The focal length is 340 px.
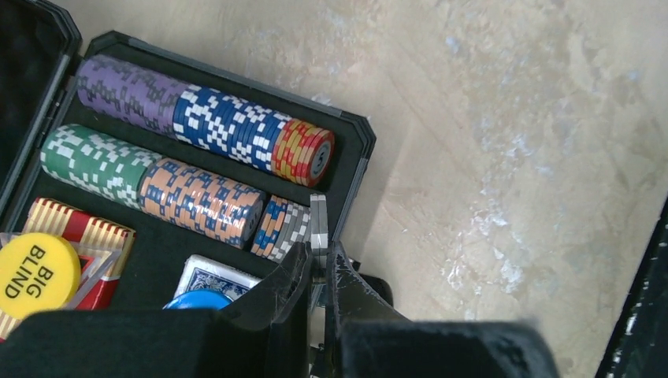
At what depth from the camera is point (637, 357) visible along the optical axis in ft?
0.829

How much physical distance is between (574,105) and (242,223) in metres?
0.276

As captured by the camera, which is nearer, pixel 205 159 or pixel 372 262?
pixel 205 159

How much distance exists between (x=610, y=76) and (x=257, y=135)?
0.288m

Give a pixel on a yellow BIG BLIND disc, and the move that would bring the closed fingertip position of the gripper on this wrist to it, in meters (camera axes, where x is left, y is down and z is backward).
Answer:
(35,272), offset (0.166, 0.021, -0.044)

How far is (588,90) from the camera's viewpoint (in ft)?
0.904

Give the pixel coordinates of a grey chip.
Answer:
(319,224)

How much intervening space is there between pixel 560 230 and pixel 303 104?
0.222 metres

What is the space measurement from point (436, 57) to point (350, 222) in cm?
15.4

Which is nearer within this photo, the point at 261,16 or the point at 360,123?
the point at 360,123

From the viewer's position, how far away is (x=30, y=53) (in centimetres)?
22.7

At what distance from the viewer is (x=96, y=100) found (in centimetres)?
21.5

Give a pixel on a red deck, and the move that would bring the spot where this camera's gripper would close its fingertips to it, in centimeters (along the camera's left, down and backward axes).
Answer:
(79, 228), offset (15.5, -0.2, -6.2)

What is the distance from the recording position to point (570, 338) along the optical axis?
0.259 meters

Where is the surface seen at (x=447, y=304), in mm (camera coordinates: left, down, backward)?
(-85, 87, -262)

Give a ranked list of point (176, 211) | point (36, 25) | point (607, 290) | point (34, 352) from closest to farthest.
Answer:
point (34, 352)
point (176, 211)
point (36, 25)
point (607, 290)

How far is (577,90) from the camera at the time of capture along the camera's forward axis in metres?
0.276

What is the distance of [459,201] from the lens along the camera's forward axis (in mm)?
269

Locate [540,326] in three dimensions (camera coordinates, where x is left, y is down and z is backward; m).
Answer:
(-0.156, 0.104, -0.260)

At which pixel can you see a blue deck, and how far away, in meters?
[213,280], 0.208 meters

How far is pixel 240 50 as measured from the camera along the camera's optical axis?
0.283 m
